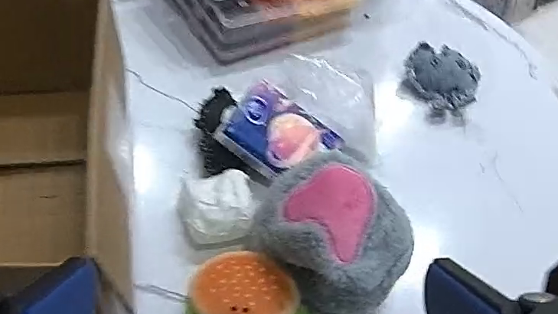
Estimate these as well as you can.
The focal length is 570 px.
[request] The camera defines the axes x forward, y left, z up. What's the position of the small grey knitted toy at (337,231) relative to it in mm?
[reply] (281, -38, -51)
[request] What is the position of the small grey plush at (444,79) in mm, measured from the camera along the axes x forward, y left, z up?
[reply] (442, -147, 41)
